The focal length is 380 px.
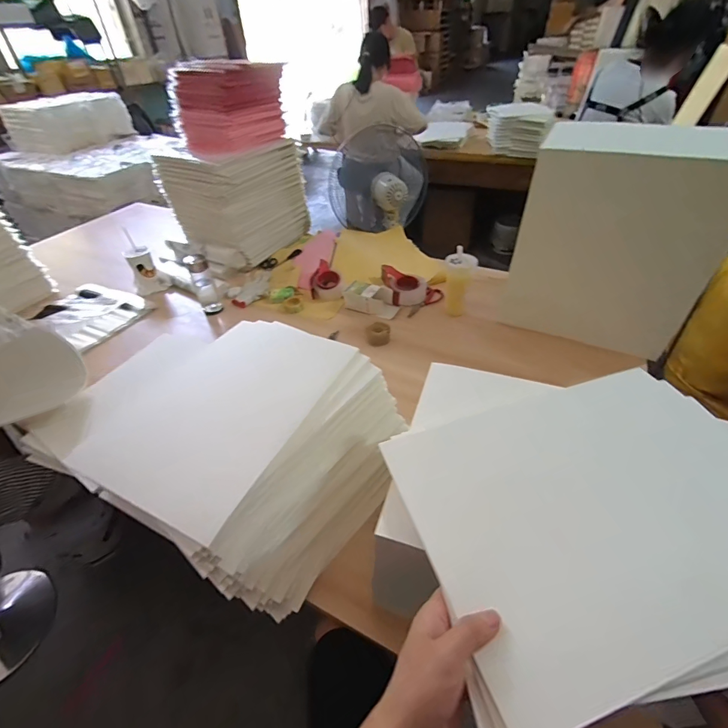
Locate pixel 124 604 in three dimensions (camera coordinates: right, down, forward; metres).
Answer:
(-0.843, 0.849, 1.342)

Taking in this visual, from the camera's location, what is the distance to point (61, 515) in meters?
1.254

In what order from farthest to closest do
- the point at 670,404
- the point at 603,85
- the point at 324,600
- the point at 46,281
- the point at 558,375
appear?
the point at 603,85
the point at 46,281
the point at 558,375
the point at 324,600
the point at 670,404

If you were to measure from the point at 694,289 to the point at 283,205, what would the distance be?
1302mm

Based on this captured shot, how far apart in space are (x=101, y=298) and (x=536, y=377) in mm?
1407

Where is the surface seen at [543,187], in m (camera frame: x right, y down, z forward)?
(0.429, -0.423, 0.911)

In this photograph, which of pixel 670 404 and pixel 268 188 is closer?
pixel 670 404

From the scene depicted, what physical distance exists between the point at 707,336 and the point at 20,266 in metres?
2.475

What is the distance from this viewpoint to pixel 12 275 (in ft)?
4.072

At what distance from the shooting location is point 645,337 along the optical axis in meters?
1.090

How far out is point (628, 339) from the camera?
1119 mm

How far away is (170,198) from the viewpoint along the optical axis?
1.313 m

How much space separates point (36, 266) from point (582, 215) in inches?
66.15

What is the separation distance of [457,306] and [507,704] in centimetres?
99.2

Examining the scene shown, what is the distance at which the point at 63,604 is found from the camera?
135.5cm

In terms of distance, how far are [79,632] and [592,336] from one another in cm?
195.8

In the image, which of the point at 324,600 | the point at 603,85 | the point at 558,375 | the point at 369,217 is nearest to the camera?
the point at 324,600

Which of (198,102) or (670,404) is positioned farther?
(198,102)

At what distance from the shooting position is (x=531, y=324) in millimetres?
1224

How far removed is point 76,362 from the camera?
36.17 inches

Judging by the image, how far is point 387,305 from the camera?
118.4 cm

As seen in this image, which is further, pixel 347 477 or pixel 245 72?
pixel 245 72

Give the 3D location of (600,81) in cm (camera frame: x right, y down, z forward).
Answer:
(105.8, -126.1, 170.1)
